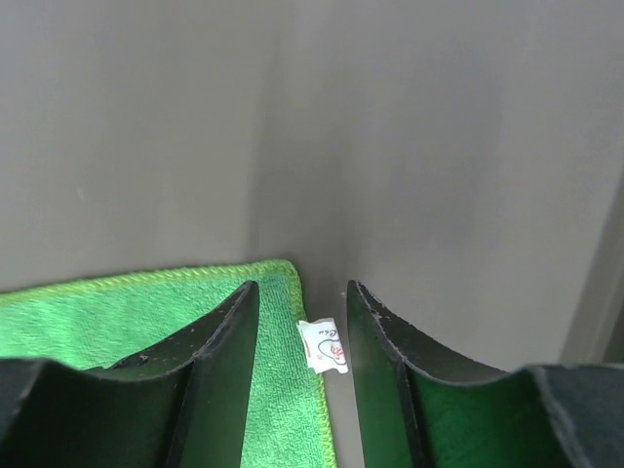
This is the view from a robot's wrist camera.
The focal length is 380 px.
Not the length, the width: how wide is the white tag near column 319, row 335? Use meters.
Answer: 0.015 meters.
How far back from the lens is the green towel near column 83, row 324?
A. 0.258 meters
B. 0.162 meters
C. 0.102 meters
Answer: B. 0.162 meters
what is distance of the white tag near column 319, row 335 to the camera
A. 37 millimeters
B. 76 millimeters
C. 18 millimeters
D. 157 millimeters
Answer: D. 157 millimeters
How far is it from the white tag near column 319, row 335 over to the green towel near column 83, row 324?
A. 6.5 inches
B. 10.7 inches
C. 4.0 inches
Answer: C. 4.0 inches
